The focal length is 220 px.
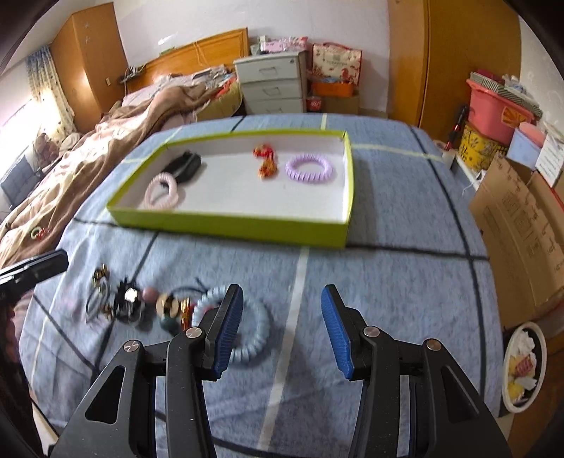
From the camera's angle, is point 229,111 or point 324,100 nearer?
point 229,111

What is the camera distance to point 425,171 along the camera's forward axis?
0.719ft

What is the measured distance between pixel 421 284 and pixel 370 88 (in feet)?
5.739

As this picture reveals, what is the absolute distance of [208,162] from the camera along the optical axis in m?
0.279

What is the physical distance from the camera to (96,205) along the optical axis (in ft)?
0.890

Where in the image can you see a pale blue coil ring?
(246,327)

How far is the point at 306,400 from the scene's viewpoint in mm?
103

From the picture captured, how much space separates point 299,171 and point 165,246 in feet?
0.520

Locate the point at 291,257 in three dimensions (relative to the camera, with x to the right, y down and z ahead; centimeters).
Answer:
(0.8, 1.6, 17.1)

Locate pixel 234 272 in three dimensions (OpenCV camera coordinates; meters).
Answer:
(-0.037, 0.028, 0.168)

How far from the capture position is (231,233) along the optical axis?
179 millimetres

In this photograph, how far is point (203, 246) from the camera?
0.186 m

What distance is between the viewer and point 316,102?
1.251 m

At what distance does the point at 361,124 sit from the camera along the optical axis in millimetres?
307

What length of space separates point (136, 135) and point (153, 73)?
1.522 m

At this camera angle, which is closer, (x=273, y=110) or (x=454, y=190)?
(x=454, y=190)

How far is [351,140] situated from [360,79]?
153.1cm

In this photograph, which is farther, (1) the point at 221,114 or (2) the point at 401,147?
(1) the point at 221,114
